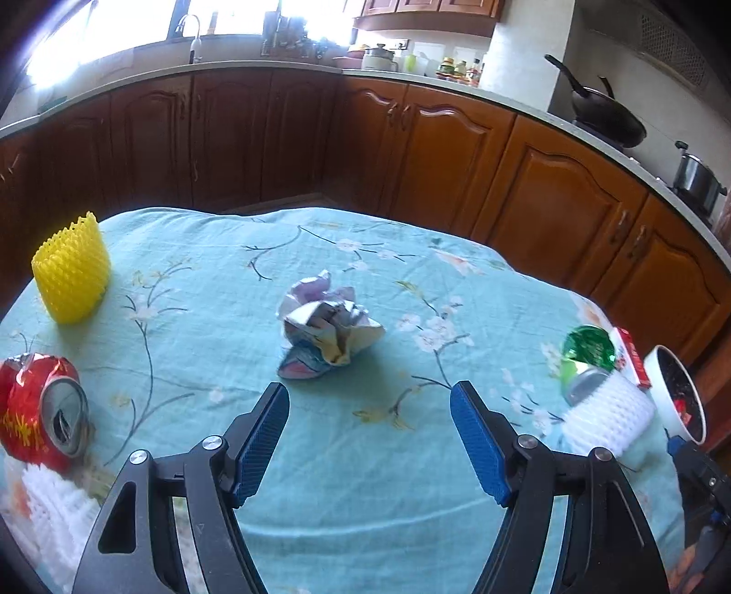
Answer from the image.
Q: how far apart the crumpled paper wad at pixel <327, 329> and pixel <485, 542>
A: 7.1 in
Q: Give an estimate of the distance between pixel <336, 525> and pixel <403, 299>.
A: 8.2 in
Q: Of pixel <403, 299> and the crumpled paper wad at pixel <327, 329>, which lies nearer to the camera?
A: The crumpled paper wad at pixel <327, 329>
Q: is pixel <223, 369> further away than 5.1 in from cam
(Y/N)
A: Y
Q: What's the range from the camera to pixel <485, 542>?
A: 5.1 in
Q: What's the distance from my viewpoint to pixel <336, 525>?
A: 5.1 in
